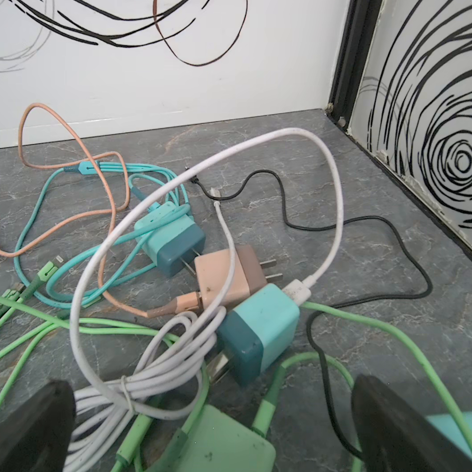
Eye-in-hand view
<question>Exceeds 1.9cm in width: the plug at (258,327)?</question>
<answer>Yes.</answer>
